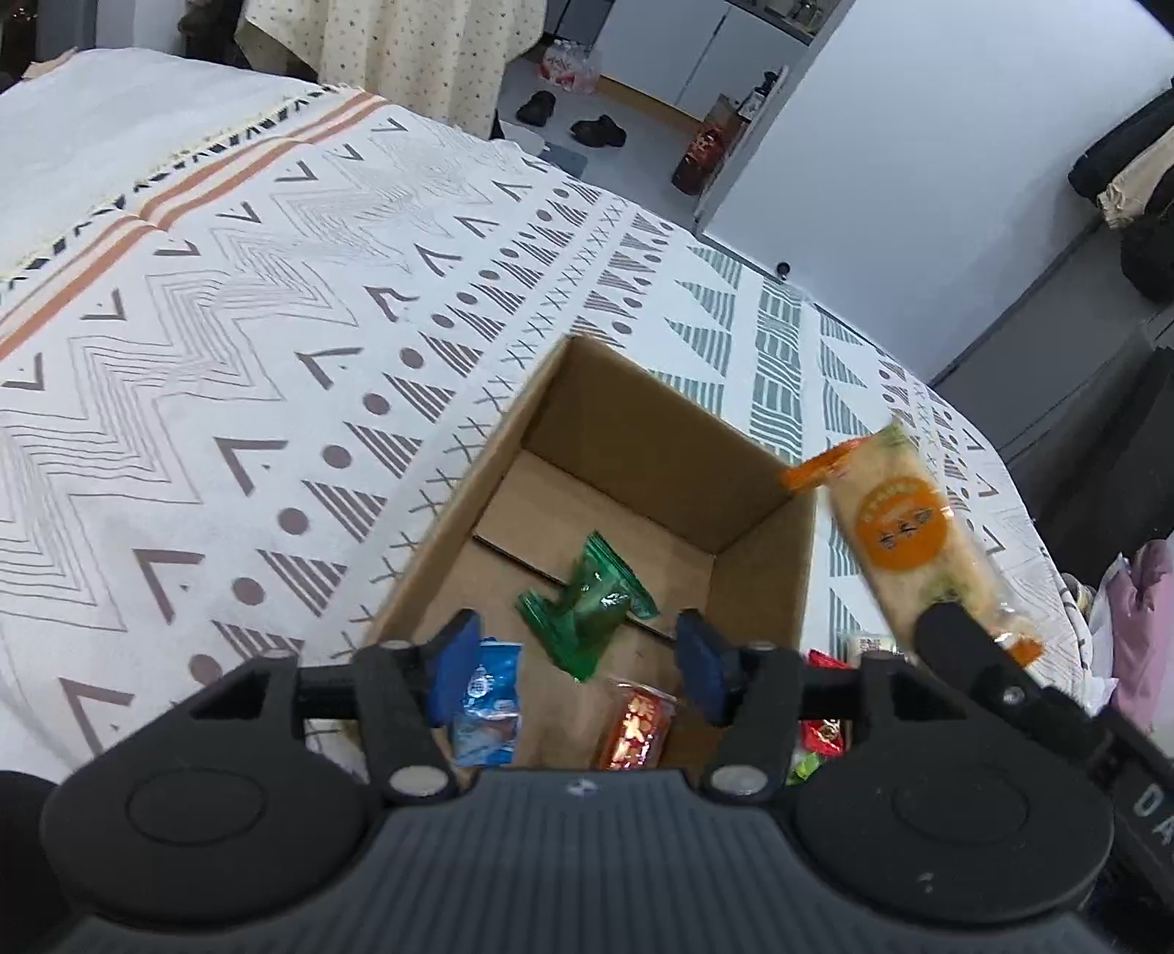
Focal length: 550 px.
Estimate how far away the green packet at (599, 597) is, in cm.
27.7
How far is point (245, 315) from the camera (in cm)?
30.8
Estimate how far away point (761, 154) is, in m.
1.189
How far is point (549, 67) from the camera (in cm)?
185.8
